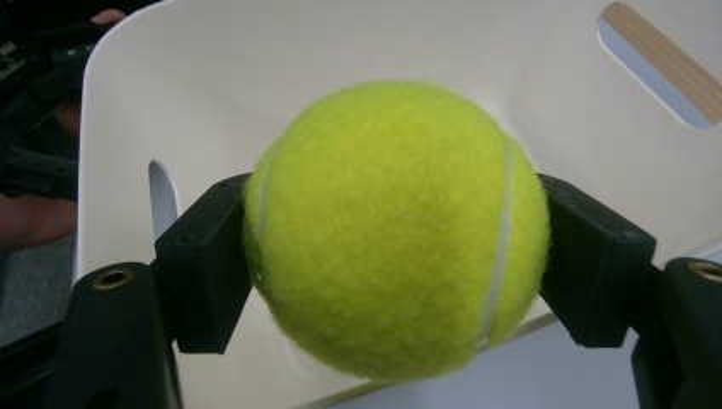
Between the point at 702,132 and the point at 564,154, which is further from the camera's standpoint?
the point at 564,154

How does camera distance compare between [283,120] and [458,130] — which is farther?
[283,120]

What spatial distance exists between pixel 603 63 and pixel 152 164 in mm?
252

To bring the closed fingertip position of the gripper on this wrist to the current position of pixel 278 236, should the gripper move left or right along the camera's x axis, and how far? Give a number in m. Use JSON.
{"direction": "left", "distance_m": 0.026}

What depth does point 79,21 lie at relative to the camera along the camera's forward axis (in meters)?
0.232

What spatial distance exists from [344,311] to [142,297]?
36mm

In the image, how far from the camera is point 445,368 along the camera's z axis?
0.252 ft

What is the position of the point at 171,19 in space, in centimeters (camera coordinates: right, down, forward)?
(-8.9, -8.7, 17.2)

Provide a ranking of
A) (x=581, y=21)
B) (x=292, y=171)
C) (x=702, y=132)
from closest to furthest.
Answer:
(x=292, y=171) → (x=702, y=132) → (x=581, y=21)

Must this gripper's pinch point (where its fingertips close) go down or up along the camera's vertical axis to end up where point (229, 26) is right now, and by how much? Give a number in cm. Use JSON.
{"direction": "up", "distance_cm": 9.7}

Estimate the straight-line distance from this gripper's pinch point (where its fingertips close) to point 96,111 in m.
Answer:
0.123

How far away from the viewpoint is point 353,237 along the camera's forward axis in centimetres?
7.1

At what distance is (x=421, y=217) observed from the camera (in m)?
0.070

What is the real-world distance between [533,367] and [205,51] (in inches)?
10.01

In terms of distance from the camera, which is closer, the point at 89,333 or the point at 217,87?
the point at 89,333

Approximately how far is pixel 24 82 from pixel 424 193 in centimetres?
25.3

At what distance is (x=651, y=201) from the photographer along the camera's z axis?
200 mm

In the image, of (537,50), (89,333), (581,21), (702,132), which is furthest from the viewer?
(537,50)

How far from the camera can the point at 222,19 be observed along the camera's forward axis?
183mm

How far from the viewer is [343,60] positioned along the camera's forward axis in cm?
22.8

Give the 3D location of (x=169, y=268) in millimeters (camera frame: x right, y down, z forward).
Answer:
(-36, 12, 70)

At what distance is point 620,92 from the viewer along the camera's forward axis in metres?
0.208

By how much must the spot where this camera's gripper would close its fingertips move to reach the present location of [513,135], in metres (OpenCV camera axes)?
(0.111, -0.060, 0.176)

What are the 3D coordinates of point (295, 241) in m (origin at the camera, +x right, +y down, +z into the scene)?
(-0.013, 0.007, 0.074)

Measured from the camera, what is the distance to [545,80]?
256 mm

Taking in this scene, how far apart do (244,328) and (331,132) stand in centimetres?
19.9

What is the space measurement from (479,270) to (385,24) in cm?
19.0
